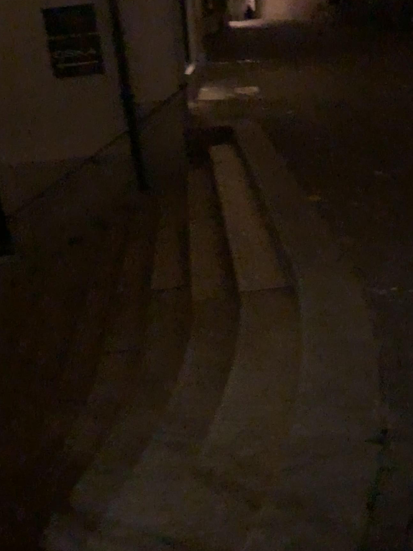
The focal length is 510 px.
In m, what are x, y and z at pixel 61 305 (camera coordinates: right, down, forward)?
(-1.39, 0.29, 4.81)

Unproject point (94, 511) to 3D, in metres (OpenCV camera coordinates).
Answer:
(-0.47, 0.98, 2.10)

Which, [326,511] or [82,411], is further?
[82,411]

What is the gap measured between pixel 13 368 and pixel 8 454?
4.21ft

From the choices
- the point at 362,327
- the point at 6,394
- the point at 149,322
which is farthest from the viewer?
the point at 6,394

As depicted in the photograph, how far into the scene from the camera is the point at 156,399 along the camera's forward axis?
2.75 meters

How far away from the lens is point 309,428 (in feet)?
5.90

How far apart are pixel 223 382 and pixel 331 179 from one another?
231cm

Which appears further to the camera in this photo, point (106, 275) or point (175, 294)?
point (106, 275)

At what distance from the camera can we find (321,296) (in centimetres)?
256

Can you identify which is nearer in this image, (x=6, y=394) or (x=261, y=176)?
(x=6, y=394)

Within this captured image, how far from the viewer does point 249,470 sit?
184 cm

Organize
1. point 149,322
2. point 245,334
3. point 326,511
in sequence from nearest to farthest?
point 326,511 < point 245,334 < point 149,322

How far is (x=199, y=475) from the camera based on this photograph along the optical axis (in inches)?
73.9

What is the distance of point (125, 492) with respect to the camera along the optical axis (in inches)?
82.3

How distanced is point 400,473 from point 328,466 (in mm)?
218

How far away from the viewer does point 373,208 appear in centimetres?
355

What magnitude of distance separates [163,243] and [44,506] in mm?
2650

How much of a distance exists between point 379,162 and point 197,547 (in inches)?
148

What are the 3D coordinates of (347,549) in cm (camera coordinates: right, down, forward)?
(38, 75, 138)

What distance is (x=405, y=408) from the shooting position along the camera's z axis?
5.98 ft

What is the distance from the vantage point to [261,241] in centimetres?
358

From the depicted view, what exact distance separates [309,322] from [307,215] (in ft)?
4.49
